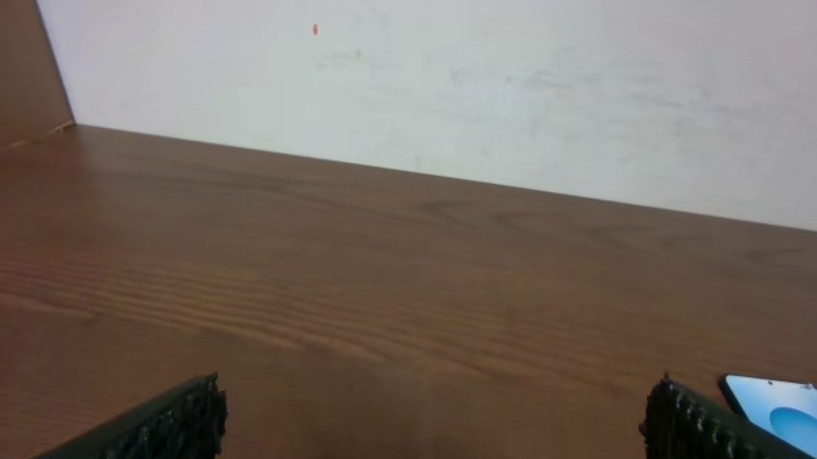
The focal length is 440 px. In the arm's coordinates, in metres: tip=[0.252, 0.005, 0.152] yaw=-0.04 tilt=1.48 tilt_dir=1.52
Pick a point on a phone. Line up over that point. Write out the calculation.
Phone: at (785, 406)
Going straight down, the gripper lands: below the image
Gap right in the image ≈ 0.273 m
Gap up in the image ≈ 0.150 m
Image right, in the arm's axes = (cos(yaw), sin(yaw)) = (cos(-0.04), sin(-0.04)) = (0.999, -0.040)
Image up, in the arm's axes = (-sin(yaw), cos(yaw)) = (0.040, 0.999)
Move = gap right * image right + gap up * image up = 0.273 * (0.999, -0.040) + 0.150 * (0.040, 0.999) = (0.279, 0.139) m
New position = tip + move = (0.252, 0.005) + (0.279, 0.139) = (0.531, 0.144) m
Distance to move = sqrt(0.279^2 + 0.139^2) = 0.312 m
Lined up already (within 0.02 m)? 0.312 >= 0.02, so no
